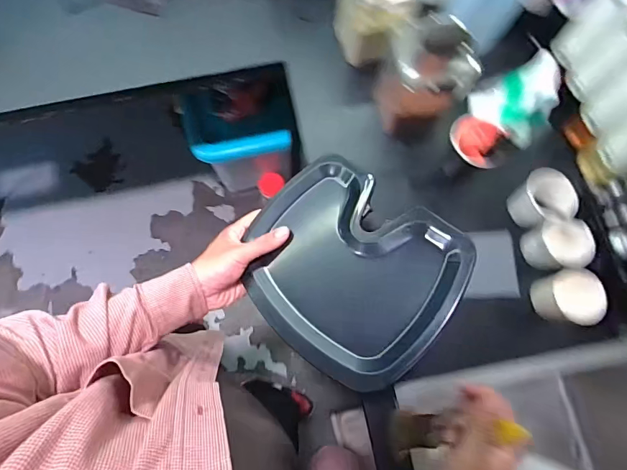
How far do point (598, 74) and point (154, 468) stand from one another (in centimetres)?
79.1

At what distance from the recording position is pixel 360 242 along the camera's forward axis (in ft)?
1.470

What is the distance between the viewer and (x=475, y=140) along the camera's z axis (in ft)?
2.027

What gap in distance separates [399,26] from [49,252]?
160.0 cm

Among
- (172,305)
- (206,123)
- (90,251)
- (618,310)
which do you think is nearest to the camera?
(172,305)

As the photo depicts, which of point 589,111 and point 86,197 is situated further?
point 86,197

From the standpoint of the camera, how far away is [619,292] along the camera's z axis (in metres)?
0.632

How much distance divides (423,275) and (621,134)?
45.8cm

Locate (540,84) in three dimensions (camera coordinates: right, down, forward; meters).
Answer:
(0.349, -0.234, 0.650)

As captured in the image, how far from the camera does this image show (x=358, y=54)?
0.726m

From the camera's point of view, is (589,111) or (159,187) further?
(159,187)

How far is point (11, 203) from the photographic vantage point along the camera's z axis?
1.628m

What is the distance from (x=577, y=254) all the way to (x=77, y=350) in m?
0.691

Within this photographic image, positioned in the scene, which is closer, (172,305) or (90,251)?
(172,305)

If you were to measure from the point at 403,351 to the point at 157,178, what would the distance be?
1530 mm

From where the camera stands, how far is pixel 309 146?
0.708 meters

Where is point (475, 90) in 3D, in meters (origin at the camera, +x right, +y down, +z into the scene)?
(0.284, -0.257, 0.732)

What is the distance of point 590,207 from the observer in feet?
2.151

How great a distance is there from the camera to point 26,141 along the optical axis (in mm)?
1632

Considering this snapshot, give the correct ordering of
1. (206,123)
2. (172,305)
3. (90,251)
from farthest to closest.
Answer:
(90,251) → (206,123) → (172,305)

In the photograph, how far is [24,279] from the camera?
5.025 feet

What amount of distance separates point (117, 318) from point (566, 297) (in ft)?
1.966

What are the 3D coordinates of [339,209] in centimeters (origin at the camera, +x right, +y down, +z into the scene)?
(2.8, -2.9, 46.2)
